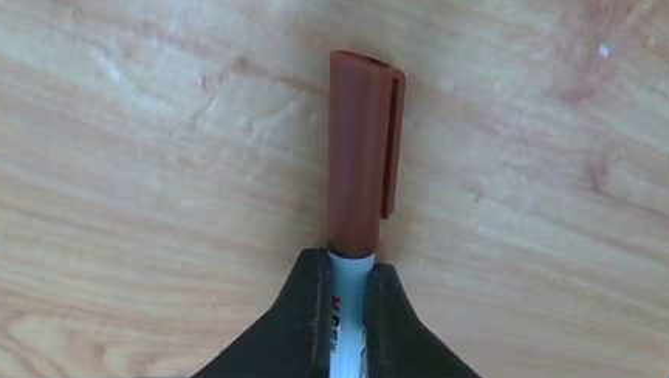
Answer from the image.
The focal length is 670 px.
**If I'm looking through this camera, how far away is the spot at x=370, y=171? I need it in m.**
0.132

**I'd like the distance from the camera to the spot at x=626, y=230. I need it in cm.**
14.5

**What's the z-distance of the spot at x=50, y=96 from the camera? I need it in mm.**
135

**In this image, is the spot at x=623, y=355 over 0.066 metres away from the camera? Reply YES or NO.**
YES.

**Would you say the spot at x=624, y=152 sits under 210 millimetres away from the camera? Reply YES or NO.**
YES.

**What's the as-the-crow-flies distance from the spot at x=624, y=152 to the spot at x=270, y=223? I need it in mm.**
77

